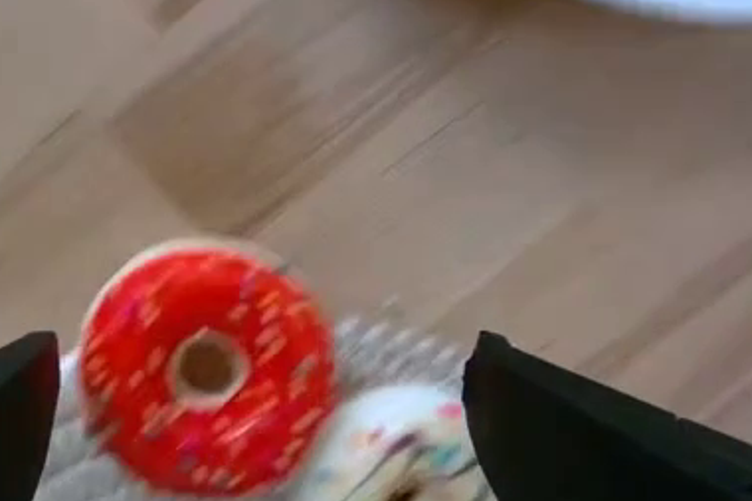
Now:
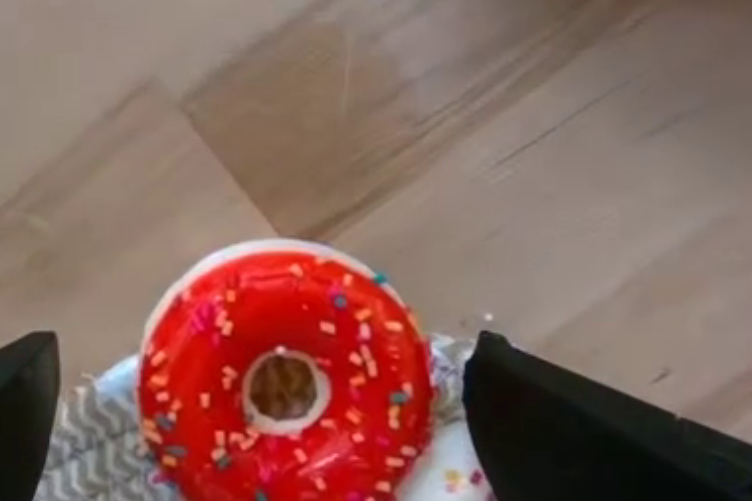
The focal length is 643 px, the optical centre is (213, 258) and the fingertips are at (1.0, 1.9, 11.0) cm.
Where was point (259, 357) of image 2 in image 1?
[183, 341]
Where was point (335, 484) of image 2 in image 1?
[253, 447]
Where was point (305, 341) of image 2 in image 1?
[222, 325]
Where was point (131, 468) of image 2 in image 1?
[80, 446]
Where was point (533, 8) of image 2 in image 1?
[407, 35]
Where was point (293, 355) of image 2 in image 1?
[213, 337]
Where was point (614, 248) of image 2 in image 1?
[490, 240]
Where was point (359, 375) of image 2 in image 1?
[268, 351]
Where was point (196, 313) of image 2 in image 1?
[126, 305]
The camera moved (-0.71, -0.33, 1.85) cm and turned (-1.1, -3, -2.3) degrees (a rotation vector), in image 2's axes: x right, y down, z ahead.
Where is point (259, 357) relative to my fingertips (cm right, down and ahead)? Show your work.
Match in image 1: (183, 341)
Lens distortion: small
Corrected for the turn = (183, 341) rotated by (1.1, 3, 2.3) degrees = (214, 328)
Shift in x = 214 - 259 = -45 px
Pixels from centre = 214 - 213 = 1 px
Depth = (focal length * move right - pixels from centre * move ahead) / shift = (643 * (-0.71) - 1 * 1.85) / (-45) = (-456.53 - 1.85) / (-45) = -458.38 / (-45) = 10.2 cm
Right of the camera = (x - centre x) * depth / focal length = (259 - 213) * 10.2 / 643 = 0.7 cm
Down from the camera = (y - centre y) * depth / focal length = (357 - 258) * 10.2 / 643 = 1.6 cm
From the fingertips = (right, down, depth) - fingertips = (0.7, 1.6, 10.2) - (1.0, 1.9, 11.0) = (-0.3, -0.3, -0.8) cm
Between the fingers? yes
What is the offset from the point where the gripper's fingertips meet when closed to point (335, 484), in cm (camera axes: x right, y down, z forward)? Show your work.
Match in image 1: (253, 447)
Lens distortion: small
Corrected for the turn = (253, 447) rotated by (1.1, 3, 2.3) degrees = (279, 437)
Shift in x = 279 - 335 = -56 px
Pixels from centre = 279 - 213 = 66 px
Depth = (focal length * move right - pixels from centre * move ahead) / shift = (643 * (-0.71) - 66 * 1.85) / (-56) = (-456.53 - 122.1) / (-56) = -578.63 / (-56) = 10.3 cm
Right of the camera = (x - centre x) * depth / focal length = (335 - 213) * 10.3 / 643 = 2.0 cm
Down from the camera = (y - centre y) * depth / focal length = (484 - 258) * 10.3 / 643 = 3.6 cm
From the fingertips = (right, down, depth) - fingertips = (2.0, 3.6, 10.3) - (1.0, 1.9, 11.0) = (1.0, 1.7, -0.7) cm
Between the fingers? maybe
